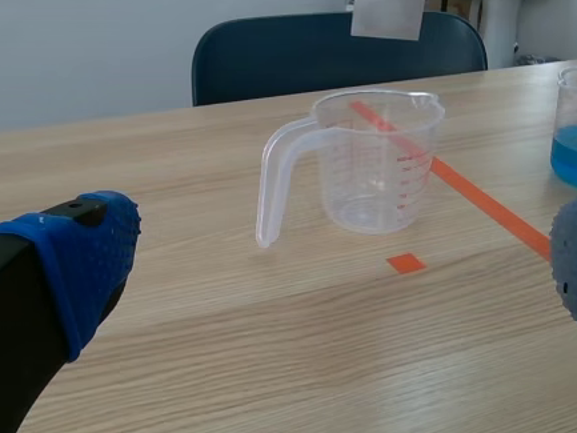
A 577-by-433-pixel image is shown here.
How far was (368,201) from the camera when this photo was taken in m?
0.36

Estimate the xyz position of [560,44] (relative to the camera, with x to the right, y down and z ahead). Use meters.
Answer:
(1.274, -0.807, 2.434)

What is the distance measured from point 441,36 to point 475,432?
0.69 metres

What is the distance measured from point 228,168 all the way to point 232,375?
0.26 m

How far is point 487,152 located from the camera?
51.9 cm

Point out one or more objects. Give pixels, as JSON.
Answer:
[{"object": "beaker", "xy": [377, 161]}]

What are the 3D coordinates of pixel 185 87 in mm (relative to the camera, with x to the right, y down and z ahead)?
(-279, -352, 1436)

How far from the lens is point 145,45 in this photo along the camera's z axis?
51.55 inches

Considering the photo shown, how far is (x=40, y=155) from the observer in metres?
0.55

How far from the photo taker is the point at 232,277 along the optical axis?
0.35 meters

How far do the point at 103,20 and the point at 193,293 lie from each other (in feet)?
3.52

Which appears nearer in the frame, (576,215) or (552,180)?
(576,215)

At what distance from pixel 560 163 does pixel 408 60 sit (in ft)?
1.28

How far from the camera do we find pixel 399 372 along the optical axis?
0.28 m

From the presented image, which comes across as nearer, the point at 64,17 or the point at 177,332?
the point at 177,332

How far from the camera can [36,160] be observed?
1.762 ft

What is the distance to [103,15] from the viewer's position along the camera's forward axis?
3.959ft

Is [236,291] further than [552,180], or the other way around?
[552,180]
